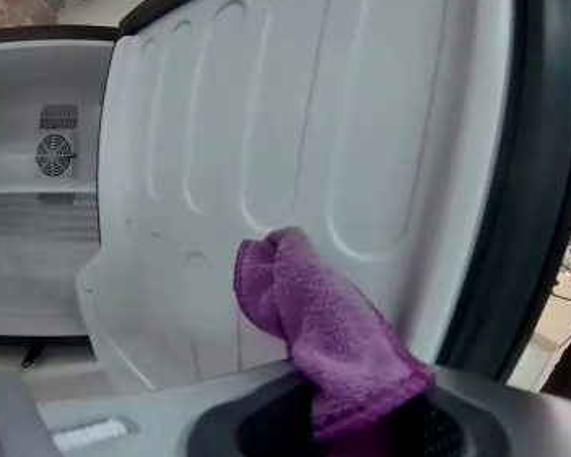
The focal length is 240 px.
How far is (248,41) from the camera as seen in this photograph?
130mm

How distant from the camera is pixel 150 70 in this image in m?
0.200

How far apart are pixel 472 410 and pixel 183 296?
201mm

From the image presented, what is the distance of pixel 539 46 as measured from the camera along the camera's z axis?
0.151ft

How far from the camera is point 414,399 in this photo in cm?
6.4

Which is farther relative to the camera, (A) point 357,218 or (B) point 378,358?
(A) point 357,218

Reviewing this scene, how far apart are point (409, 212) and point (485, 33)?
0.075m

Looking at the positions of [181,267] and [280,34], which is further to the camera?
[181,267]

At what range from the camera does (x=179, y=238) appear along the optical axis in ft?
0.612

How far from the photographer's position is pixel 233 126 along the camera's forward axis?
14.1cm

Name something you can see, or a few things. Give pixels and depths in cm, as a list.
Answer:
- cloth (322, 347): 8.4 cm

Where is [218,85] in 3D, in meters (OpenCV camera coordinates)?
(-0.045, -0.088, 0.147)

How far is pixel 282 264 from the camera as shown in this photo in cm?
10.9

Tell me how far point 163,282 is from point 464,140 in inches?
9.19

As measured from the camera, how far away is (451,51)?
68mm

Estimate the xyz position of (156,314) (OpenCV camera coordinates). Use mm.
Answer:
(-127, 80, 231)

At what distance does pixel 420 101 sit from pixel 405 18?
3.9 cm

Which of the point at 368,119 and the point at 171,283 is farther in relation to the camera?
the point at 171,283
